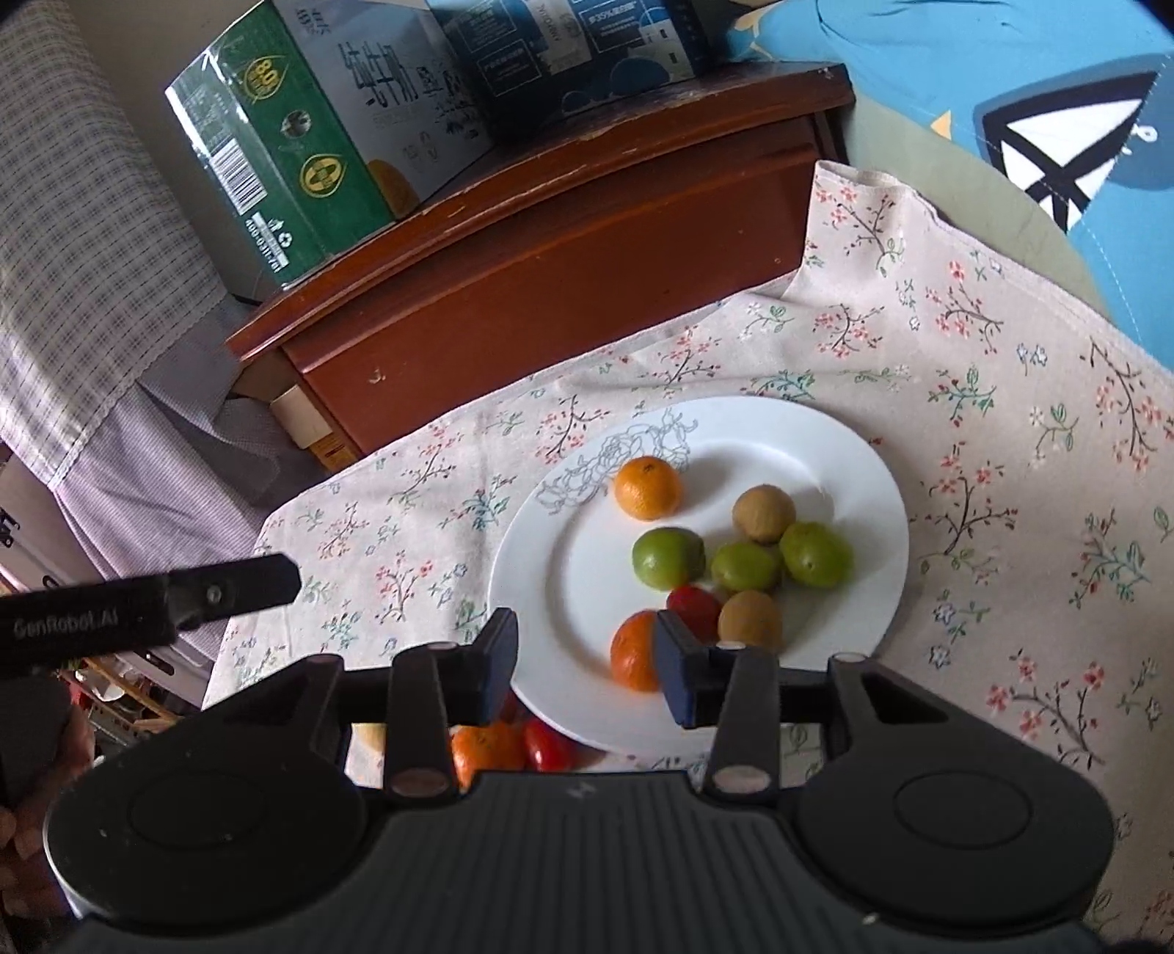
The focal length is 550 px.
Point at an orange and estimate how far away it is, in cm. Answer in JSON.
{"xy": [650, 492], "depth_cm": 26.1}
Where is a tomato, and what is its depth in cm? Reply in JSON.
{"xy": [548, 750], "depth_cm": 20.0}
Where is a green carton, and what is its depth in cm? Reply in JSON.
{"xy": [258, 120], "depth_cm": 24.3}
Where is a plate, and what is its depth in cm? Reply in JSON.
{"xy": [564, 558], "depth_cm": 28.2}
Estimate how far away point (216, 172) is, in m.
0.267
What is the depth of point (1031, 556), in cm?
17.2
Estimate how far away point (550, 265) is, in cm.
34.7
